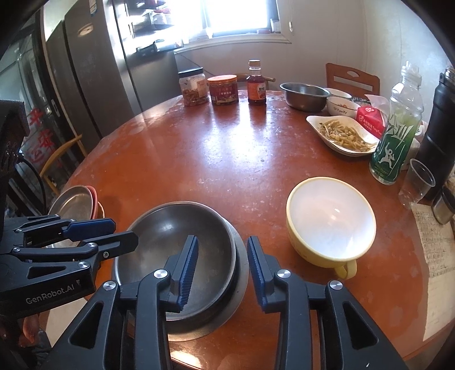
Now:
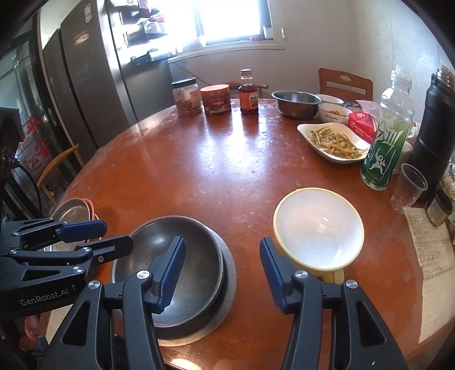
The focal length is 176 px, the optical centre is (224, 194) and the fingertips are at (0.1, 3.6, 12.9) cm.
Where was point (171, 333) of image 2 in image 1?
[177, 327]
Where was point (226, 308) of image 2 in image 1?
[238, 300]
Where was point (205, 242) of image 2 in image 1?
[216, 230]
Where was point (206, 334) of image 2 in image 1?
[215, 328]
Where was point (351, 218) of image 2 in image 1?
[362, 210]
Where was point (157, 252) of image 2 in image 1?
[165, 240]
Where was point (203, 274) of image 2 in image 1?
[212, 264]
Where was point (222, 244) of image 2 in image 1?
[234, 232]
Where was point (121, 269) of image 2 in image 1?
[125, 259]
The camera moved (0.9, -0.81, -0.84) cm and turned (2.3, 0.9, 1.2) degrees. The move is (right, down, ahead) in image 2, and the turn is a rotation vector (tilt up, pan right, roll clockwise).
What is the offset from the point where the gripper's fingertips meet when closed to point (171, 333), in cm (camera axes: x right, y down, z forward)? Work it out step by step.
In image 1: (177, 327)
Lens distortion: too large to triangulate
Depth ≈ 11.3 cm
Right of the camera ≈ -4.7 cm
Down from the camera ≈ 12.2 cm
Offset = (right, down, depth) - fingertips = (-4.7, 12.2, 11.3) - (0.1, 3.6, 12.9) = (-4.8, 8.6, -1.6) cm
Between the fingers? no
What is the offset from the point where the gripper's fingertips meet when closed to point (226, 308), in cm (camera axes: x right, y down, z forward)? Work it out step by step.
In image 1: (238, 300)
Lens distortion: too large to triangulate
Depth ≈ 12.9 cm
Right of the camera ≈ 0.2 cm
Down from the camera ≈ 9.9 cm
Offset = (right, down, depth) - fingertips = (0.2, 9.9, 12.9) - (0.1, 3.6, 12.9) = (0.1, 6.3, 0.0) cm
Between the fingers? no
